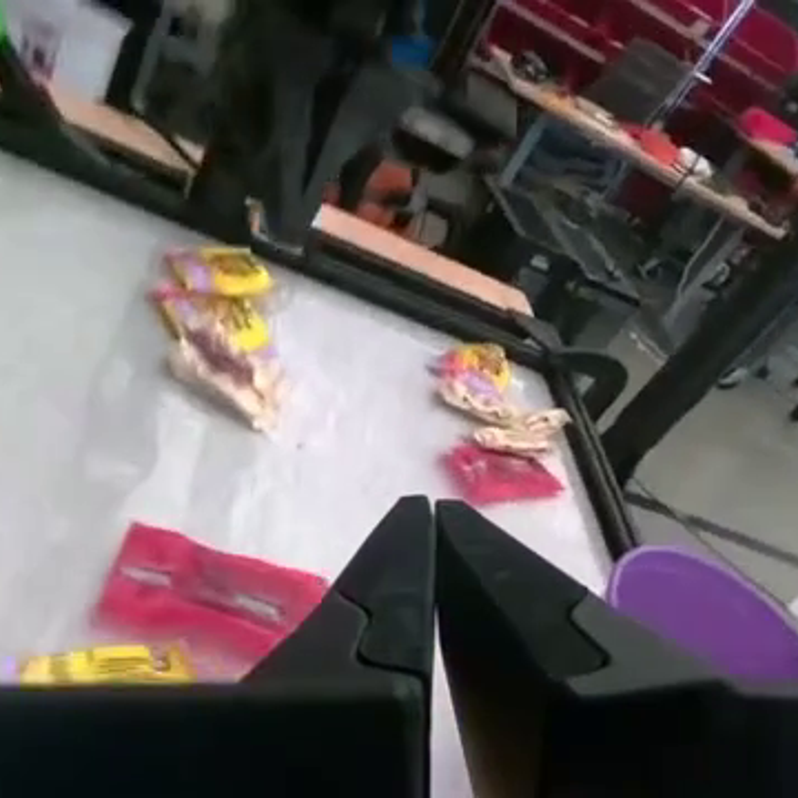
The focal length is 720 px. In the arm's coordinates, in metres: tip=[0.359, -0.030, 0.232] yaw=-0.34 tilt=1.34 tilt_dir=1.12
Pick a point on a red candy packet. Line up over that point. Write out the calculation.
Red candy packet: pixel (187, 590)
Going straight down, the gripper lands: below the image
Offset right in the image ≈ 0.000 m
Offset up in the image ≈ 0.162 m
Image right, in the arm's axes = (cos(yaw), sin(yaw)) = (cos(-0.34), sin(-0.34)) = (0.943, -0.333)
Image up, in the arm's axes = (-sin(yaw), cos(yaw)) = (0.333, 0.943)
Move = offset right × image right + offset up × image up = 0.000 × (0.943, -0.333) + 0.162 × (0.333, 0.943) = (0.054, 0.153) m
New position = tip + move = (0.359, -0.030) + (0.054, 0.153) = (0.413, 0.123) m
Length of the move = √(0.054² + 0.153²) = 0.162 m
Lined up already (within 0.02 m)? 0.162 ≥ 0.02, so no
